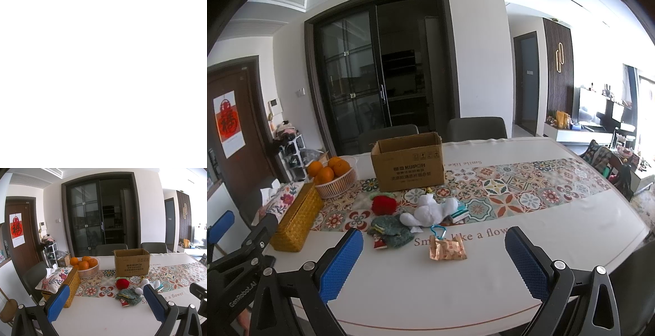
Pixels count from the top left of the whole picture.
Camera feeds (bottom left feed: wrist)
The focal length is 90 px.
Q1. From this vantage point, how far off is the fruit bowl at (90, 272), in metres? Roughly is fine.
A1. Looks like 0.61 metres.

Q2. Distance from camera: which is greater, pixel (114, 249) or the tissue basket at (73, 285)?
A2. Pixel (114, 249) lies farther out.

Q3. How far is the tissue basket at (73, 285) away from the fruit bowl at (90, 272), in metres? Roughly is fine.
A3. Best guess: 0.17 metres.

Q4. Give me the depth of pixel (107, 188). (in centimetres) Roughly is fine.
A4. Roughly 175 centimetres.

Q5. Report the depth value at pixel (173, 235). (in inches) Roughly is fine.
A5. The depth is 101 inches.

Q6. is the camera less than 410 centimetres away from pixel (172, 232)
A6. yep

